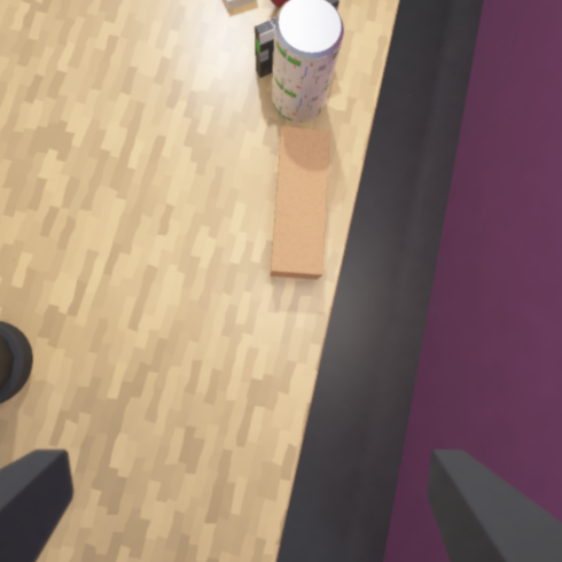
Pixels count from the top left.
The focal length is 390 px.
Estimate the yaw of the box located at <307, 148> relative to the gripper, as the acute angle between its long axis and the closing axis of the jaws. 87 degrees
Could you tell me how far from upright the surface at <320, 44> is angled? 89 degrees
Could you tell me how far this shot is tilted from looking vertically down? 8 degrees
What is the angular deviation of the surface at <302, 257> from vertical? 90 degrees
